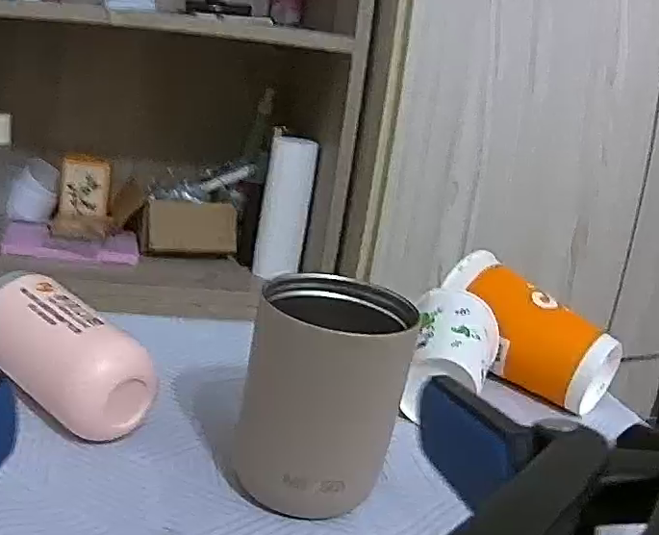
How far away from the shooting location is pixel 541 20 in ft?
2.60

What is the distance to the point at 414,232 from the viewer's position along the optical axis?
2.721ft

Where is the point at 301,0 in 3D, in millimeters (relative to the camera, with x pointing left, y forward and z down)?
(33, 1000, -388)

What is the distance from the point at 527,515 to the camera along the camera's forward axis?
78 millimetres

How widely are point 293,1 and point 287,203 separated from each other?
319 mm

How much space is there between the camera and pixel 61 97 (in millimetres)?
977

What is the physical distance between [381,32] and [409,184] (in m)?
0.17

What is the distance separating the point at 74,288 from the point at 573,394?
55.6 centimetres

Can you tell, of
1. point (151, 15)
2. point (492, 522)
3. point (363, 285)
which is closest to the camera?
point (492, 522)

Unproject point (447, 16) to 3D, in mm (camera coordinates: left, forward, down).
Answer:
(-137, 757, -273)

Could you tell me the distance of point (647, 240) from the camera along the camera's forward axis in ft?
3.11

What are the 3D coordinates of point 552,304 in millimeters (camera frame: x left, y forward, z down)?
(-168, 522, 29)

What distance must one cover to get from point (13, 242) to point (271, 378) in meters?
0.66

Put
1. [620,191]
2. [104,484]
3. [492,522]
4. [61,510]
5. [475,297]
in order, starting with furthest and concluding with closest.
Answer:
[620,191] → [475,297] → [104,484] → [61,510] → [492,522]

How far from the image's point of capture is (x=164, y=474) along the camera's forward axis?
350 mm

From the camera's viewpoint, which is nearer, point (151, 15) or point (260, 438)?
point (260, 438)

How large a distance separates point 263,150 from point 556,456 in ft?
3.22

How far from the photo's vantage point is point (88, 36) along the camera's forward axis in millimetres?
957

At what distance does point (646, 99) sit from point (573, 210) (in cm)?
18.1

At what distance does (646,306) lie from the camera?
0.99 metres

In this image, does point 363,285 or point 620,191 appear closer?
point 363,285

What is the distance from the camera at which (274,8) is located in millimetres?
1009

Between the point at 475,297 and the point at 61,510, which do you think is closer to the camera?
the point at 61,510
